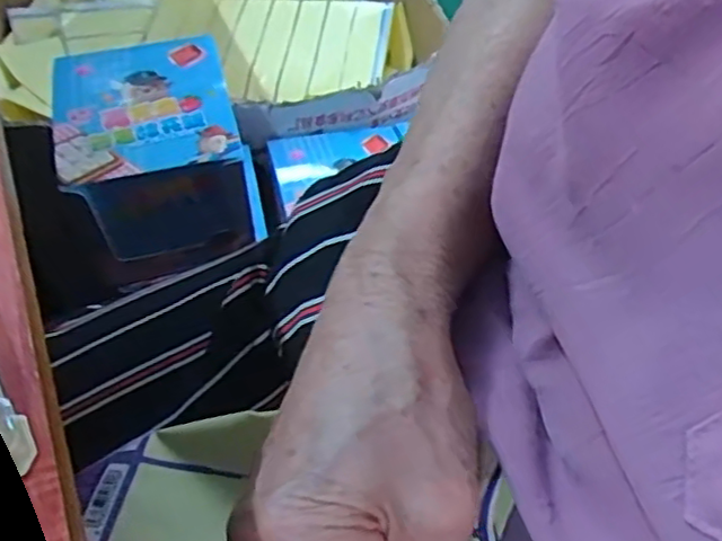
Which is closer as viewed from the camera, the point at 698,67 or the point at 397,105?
the point at 698,67

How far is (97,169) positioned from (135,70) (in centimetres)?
11.0

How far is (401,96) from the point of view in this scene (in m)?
0.796

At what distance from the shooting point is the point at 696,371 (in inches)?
6.35

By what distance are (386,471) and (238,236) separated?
1.552ft

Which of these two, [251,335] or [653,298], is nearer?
[653,298]

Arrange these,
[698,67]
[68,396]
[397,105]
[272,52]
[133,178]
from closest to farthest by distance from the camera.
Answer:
[698,67] → [68,396] → [133,178] → [397,105] → [272,52]

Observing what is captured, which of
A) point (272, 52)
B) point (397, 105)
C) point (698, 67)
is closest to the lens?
point (698, 67)

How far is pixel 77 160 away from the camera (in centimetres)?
54.9

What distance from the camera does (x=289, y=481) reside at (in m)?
0.179

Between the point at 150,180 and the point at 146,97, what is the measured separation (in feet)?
0.252

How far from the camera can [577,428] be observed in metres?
0.193

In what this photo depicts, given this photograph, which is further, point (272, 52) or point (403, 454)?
point (272, 52)

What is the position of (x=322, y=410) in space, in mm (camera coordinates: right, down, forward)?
(-10, 38, 190)

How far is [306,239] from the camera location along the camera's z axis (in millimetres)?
318

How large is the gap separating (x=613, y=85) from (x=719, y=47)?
23 mm

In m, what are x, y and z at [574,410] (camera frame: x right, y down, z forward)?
(0.059, 0.039, 0.194)

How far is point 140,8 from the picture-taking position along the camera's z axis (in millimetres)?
956

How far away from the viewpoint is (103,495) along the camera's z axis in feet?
0.974

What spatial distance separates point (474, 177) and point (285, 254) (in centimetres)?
11.6

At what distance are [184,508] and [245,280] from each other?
0.104 meters

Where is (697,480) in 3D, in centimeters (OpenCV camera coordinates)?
(7.5, 4.7, 15.8)

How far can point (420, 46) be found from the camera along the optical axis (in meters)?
0.956
